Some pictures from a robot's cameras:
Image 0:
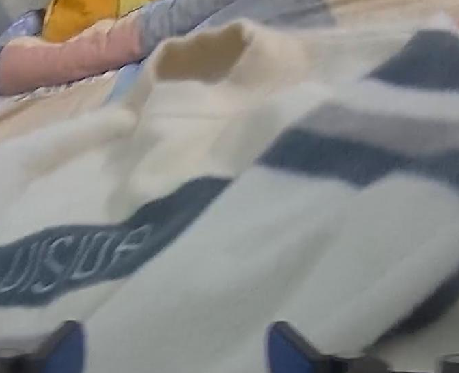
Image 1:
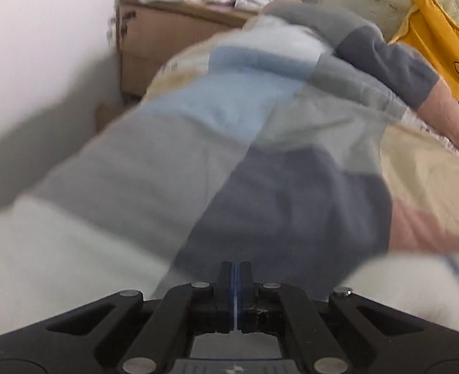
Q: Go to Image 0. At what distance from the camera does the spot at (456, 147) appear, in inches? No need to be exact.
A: 9
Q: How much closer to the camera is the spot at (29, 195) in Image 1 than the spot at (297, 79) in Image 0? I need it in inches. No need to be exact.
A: 7
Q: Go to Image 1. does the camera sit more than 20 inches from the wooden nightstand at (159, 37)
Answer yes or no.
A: Yes.
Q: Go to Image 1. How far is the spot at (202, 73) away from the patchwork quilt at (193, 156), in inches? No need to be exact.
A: 9
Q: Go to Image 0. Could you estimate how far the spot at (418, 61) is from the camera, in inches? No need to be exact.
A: 12
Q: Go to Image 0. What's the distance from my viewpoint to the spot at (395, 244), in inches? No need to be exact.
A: 8
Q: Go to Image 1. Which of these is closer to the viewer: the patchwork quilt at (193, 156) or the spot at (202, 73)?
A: patchwork quilt at (193, 156)
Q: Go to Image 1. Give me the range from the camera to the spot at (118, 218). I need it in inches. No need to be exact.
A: 10
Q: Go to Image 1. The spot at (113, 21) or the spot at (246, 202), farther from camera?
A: spot at (113, 21)
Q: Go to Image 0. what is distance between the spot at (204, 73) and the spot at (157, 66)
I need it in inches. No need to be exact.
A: 2
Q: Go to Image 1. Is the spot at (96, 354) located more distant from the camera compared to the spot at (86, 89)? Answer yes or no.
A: No.
